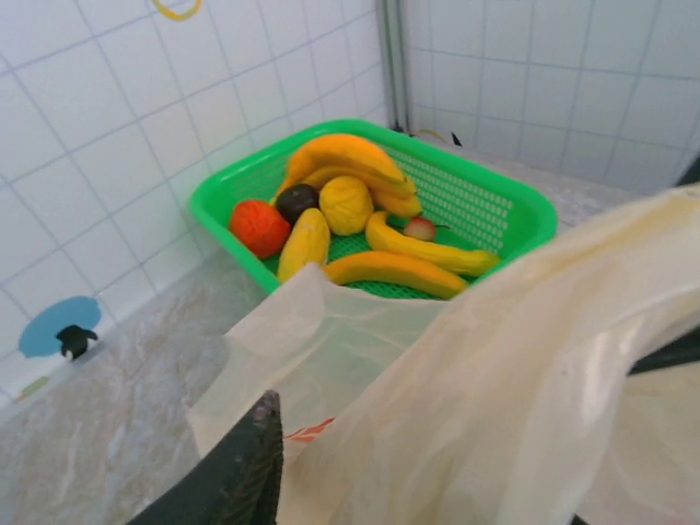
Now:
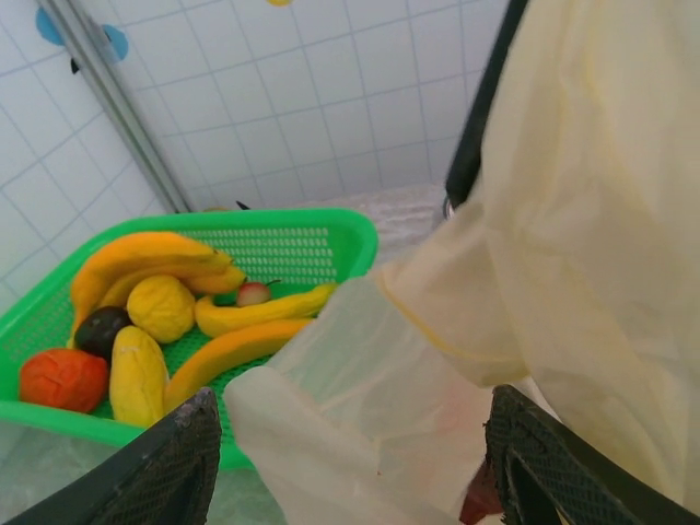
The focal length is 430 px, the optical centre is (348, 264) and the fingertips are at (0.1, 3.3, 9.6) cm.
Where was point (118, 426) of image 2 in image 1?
[275, 280]
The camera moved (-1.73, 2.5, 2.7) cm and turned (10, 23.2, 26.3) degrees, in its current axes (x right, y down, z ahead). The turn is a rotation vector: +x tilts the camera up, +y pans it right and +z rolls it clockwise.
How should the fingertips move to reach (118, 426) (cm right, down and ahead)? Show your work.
Same point in image 1: (275, 280)
Lens distortion: small
Corrected for the turn = (275, 280) rotated by (-10, -23.2, -26.3) degrees = (110, 446)
Shift in y = 446 − 426 = 20 px
Pixels from centre = 446 − 264 = 182 px
Depth = (focal length × move down − pixels from centre × move ahead) ÷ shift = (430 × 2.5 − 182 × 2.7) ÷ 20 = (1075 − 491.4) ÷ 20 = 583.6 ÷ 20 = 29.2 cm
Right of the camera ≈ -15.8 cm
Down from the camera ≈ 11.1 cm
From the fingertips = (right, down, depth) − fingertips = (-15.8, 11.1, 29.2) − (0.1, 3.3, 9.6) = (-15.9, 7.8, 19.6) cm
Is that point where the fingertips would close? no
